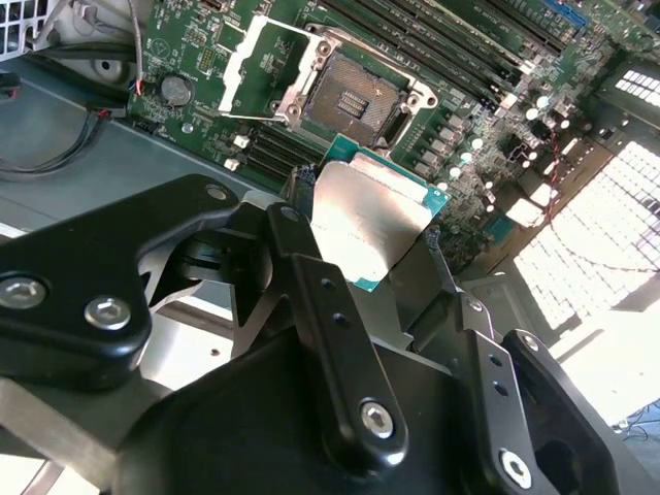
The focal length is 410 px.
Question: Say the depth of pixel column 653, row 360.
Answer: Estimated at 47.9 cm.

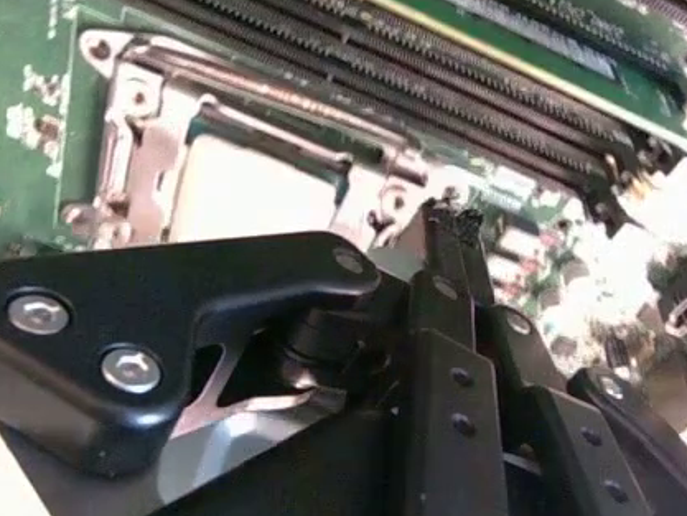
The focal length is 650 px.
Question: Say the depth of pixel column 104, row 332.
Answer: Estimated at 7.7 cm.

